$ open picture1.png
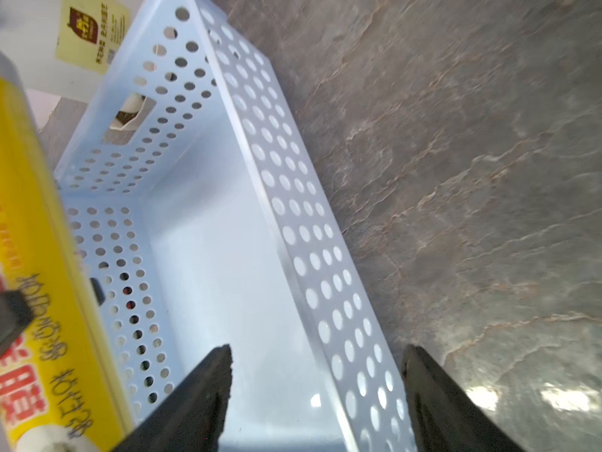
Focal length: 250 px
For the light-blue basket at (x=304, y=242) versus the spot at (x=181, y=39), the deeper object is the spot at (x=181, y=39).
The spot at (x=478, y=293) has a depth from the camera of 13.6 centimetres.
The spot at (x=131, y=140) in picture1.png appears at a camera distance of 23.2 centimetres.
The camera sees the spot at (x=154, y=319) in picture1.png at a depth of 29.1 centimetres.
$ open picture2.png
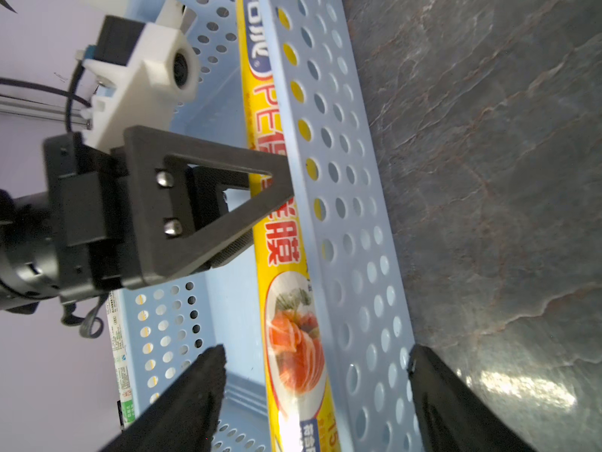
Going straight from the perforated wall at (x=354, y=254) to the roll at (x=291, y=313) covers 3.7 centimetres.
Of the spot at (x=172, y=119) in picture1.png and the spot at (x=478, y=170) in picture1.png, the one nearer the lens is the spot at (x=478, y=170) in picture1.png.
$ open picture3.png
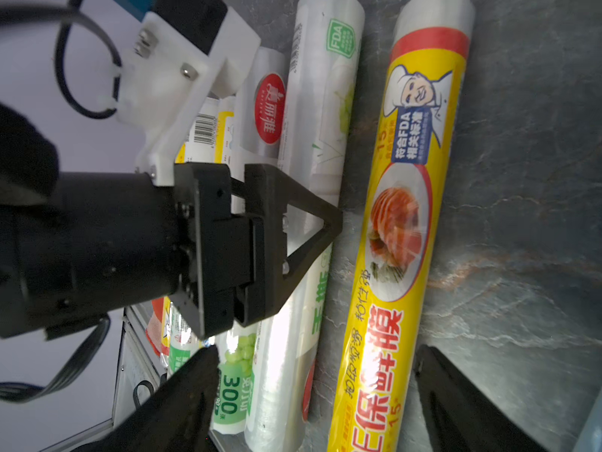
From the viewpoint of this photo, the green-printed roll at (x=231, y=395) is 21.9 centimetres away.
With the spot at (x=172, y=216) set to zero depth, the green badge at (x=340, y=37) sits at 4.8 centimetres.
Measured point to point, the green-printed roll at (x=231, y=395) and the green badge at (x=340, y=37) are 26.6 centimetres apart.
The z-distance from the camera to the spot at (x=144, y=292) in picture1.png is 29.7 centimetres.
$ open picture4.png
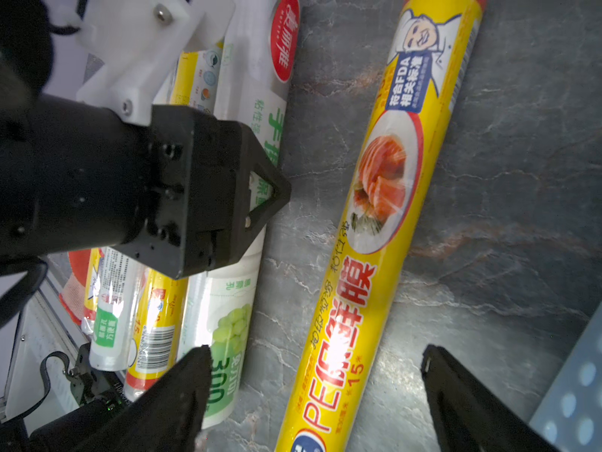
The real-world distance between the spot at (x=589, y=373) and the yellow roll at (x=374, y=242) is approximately 9.7 centimetres.
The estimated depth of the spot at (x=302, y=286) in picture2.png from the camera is 11.4 centimetres.
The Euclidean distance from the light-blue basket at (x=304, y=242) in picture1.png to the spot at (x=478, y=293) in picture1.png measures 10.1 centimetres.
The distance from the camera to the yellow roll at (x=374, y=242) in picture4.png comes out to 12.6 centimetres.
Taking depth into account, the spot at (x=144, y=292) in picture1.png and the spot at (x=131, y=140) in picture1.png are 15.7 centimetres apart.
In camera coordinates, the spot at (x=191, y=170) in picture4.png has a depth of 9.7 centimetres.
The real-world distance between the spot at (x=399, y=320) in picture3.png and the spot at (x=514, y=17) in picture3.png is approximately 16.1 centimetres.
